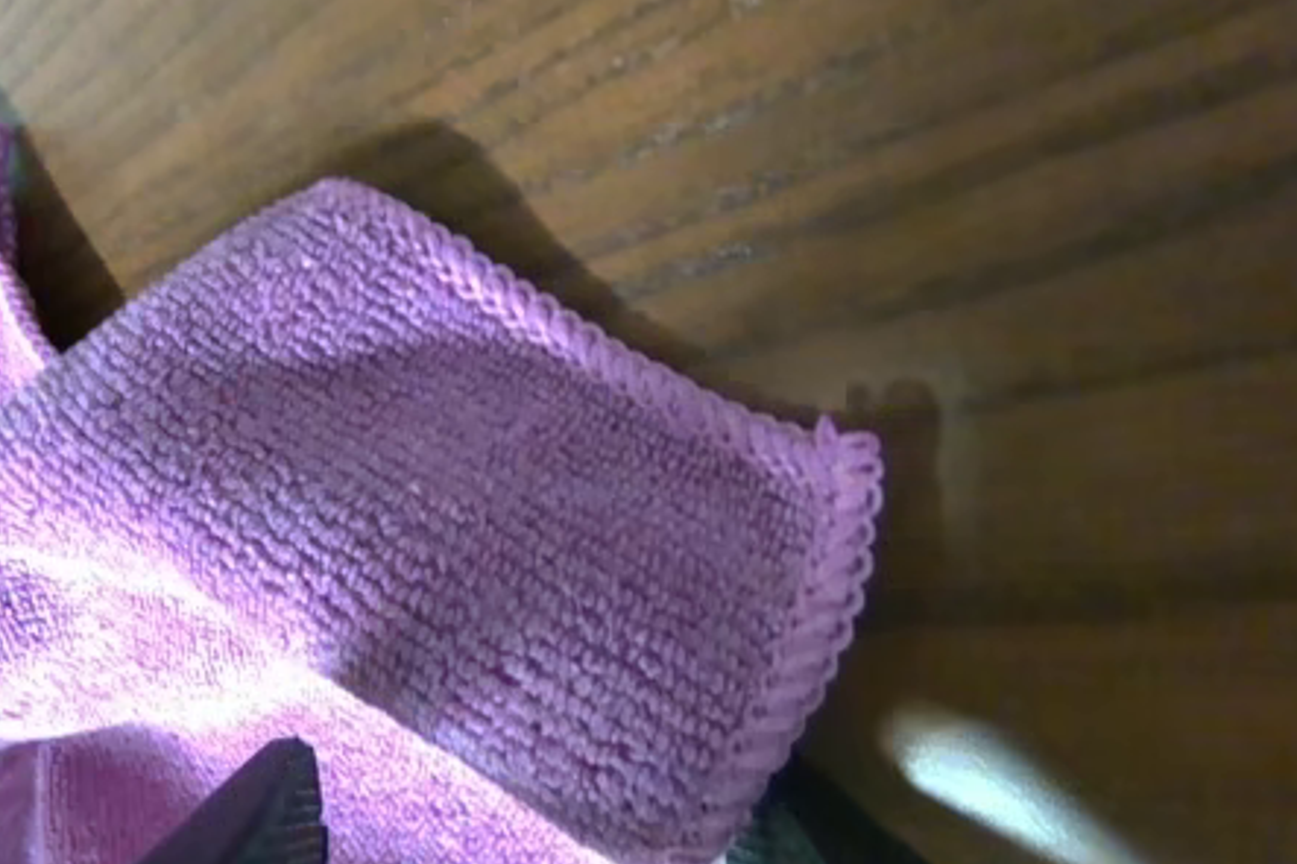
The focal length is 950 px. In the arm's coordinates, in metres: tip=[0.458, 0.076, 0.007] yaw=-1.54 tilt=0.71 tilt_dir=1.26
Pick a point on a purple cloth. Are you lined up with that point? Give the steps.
Purple cloth: at (346, 516)
Where the gripper would land if lowered straight down: (603, 742)
Error right in the picture ≈ -0.012 m
Error up in the picture ≈ 0.029 m
Picture right, in the arm's axes = (cos(yaw), sin(yaw)) = (cos(-1.54), sin(-1.54)) = (0.031, -1.000)
Picture up, in the arm's axes = (-sin(yaw), cos(yaw)) = (1.000, 0.031)
Move = error right × picture right + error up × picture up = -0.012 × (0.031, -1.000) + 0.029 × (1.000, 0.031) = (0.029, 0.013) m
Goal = tip + move = (0.458, 0.076) + (0.029, 0.013) = (0.487, 0.089) m
Distance to move = √(0.029² + 0.013²) = 0.032 m
Lined up (within 0.02 m)? 0.032 ≥ 0.02, so no
